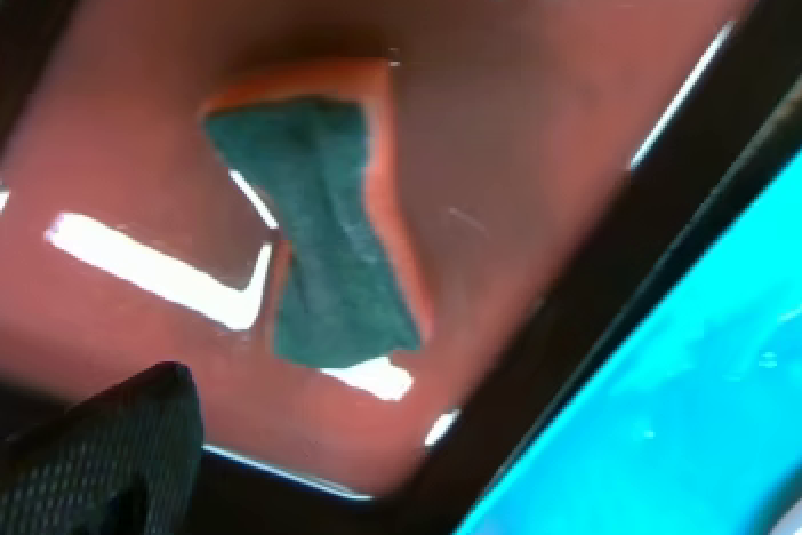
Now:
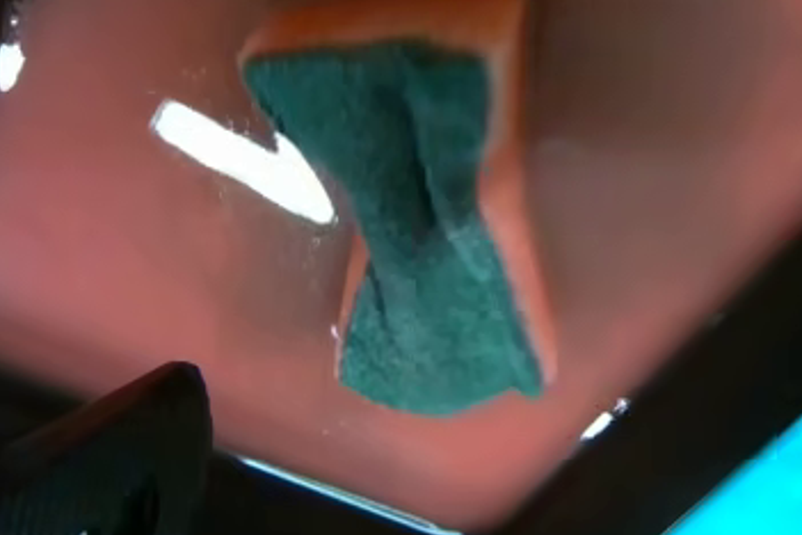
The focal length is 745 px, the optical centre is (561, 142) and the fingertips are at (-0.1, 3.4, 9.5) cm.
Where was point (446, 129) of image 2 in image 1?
[340, 154]
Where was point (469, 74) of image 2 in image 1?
[352, 115]
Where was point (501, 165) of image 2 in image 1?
[380, 180]
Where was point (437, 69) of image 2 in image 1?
[332, 113]
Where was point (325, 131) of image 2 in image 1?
[259, 159]
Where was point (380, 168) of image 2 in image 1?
[297, 181]
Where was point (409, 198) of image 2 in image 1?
[317, 203]
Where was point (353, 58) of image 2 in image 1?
[275, 109]
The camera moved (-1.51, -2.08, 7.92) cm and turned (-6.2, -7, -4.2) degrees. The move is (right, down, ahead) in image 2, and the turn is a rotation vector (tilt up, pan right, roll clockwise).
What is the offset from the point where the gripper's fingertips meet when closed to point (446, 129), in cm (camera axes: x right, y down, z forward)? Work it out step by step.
Match in image 1: (340, 154)
Lens distortion: small
Corrected for the turn = (340, 154) rotated by (6.2, 7, 4.2) degrees = (438, 61)
Disparity in y = 61 - 129 = -68 px
Pixels from centre = 61 - 142 = -81 px
Depth = (focal length × move down - pixels from centre × move ahead) / disparity = (745 × (-2.08) - (-81) × 7.92) / (-68) = (-1549.6 - (-641.52)) / (-68) = -908.08 / (-68) = 13.4 cm
Right of the camera = (x - centre x) × depth / focal length = (446 - 561) × 13.4 / 745 = -2.1 cm
Down from the camera = (y - centre y) × depth / focal length = (129 - 142) × 13.4 / 745 = -0.2 cm
Offset = (right, down, depth) - fingertips = (-2.1, -0.2, 13.4) - (-0.1, 3.4, 9.5) = (-2.0, -3.6, 3.9) cm
If I closed now, would that point be between the fingertips? no
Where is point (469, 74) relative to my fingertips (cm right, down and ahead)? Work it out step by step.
Match in image 1: (352, 115)
Lens distortion: small
Corrected for the turn = (352, 115) rotated by (6.2, 7, 4.2) degrees = (451, 24)
Disparity in y = 24 - 74 = -50 px
Pixels from centre = 24 - 142 = -118 px
Depth = (focal length × move down - pixels from centre × move ahead) / disparity = (745 × (-2.08) - (-118) × 7.92) / (-50) = (-1549.6 - (-934.56)) / (-50) = -615.04 / (-50) = 12.3 cm
Right of the camera = (x - centre x) × depth / focal length = (469 - 561) × 12.3 / 745 = -1.5 cm
Down from the camera = (y - centre y) × depth / focal length = (74 - 142) × 12.3 / 745 = -1.1 cm
Offset = (right, down, depth) - fingertips = (-1.5, -1.1, 12.3) - (-0.1, 3.4, 9.5) = (-1.4, -4.5, 2.8) cm
If I closed now, would that point be between the fingertips? no
